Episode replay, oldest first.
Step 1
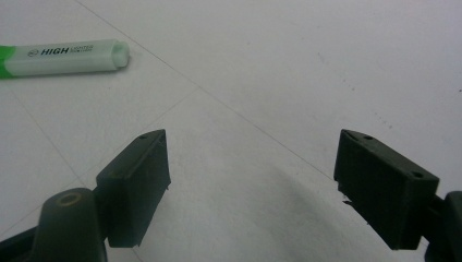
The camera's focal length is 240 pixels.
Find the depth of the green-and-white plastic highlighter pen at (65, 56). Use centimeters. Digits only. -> 16.8
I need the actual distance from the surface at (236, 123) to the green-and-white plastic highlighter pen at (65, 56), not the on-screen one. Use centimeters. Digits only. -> 13.1
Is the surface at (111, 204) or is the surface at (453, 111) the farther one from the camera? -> surface at (453, 111)
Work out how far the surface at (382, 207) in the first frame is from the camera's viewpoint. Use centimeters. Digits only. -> 7.2
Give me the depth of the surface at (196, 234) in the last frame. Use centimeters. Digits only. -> 11.5
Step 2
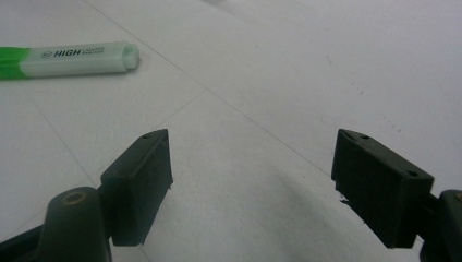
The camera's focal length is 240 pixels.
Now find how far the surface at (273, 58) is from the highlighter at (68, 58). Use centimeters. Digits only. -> 15.4
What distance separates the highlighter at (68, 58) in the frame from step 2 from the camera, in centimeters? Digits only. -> 17.2
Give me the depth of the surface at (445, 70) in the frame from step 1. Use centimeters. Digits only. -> 17.9
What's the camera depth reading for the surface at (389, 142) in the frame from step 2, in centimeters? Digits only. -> 14.5
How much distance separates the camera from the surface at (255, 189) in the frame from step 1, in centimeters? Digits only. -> 12.7
